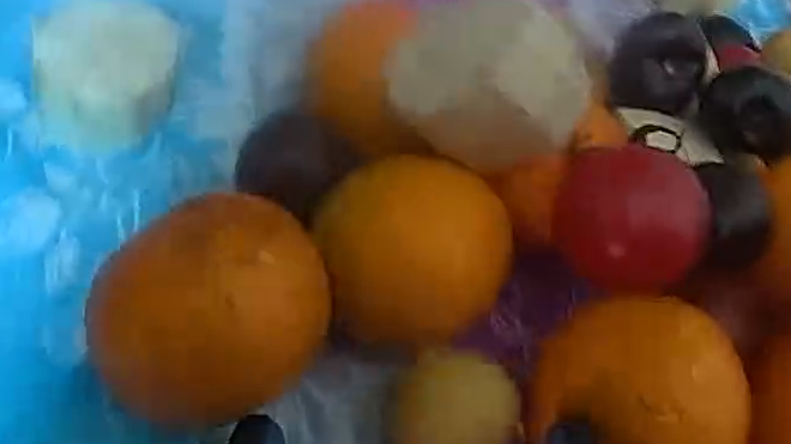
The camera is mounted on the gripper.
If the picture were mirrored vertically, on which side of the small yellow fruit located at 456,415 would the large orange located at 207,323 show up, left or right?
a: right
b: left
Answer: b
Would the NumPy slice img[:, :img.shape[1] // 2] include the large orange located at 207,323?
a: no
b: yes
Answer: b
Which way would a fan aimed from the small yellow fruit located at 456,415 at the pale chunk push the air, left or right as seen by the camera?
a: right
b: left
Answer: b
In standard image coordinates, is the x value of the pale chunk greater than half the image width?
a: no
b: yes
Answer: a
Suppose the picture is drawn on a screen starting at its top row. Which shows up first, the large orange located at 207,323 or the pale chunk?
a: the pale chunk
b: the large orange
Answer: a
